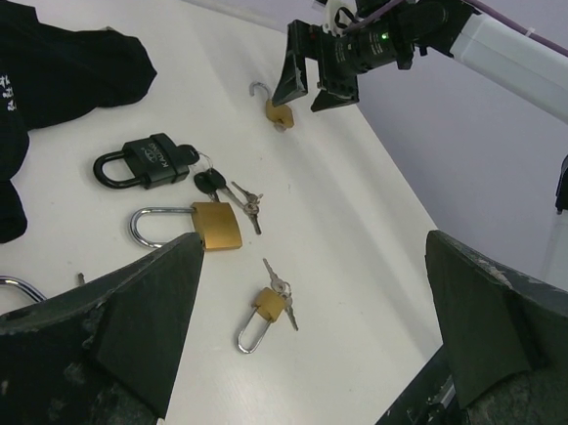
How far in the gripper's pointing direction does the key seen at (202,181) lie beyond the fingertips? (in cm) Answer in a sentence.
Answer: The remaining forward travel before the fingers are even with the key seen at (202,181) is 21.4 centimetres.
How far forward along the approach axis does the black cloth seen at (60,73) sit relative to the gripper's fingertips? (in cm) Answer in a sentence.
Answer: The forward distance from the fingertips along the approach axis to the black cloth seen at (60,73) is 23.8 centimetres.
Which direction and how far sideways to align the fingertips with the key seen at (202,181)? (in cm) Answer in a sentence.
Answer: The TCP must translate sideways to align with the key seen at (202,181), by 13.2 centimetres to the left.
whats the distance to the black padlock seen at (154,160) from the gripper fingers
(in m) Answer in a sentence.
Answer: The distance separating the black padlock seen at (154,160) from the fingertips is 0.299 metres.
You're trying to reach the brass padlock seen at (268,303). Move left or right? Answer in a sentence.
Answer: Relative to the end effector, the brass padlock seen at (268,303) falls on the left.
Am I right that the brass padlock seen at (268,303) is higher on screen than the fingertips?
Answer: No.
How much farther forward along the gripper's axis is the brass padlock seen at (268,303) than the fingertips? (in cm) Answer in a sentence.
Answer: The fingertips would draw level with the brass padlock seen at (268,303) after a forward move of 8.4 centimetres.
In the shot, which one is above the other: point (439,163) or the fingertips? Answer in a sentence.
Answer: Point (439,163) appears above the fingertips in the shot.
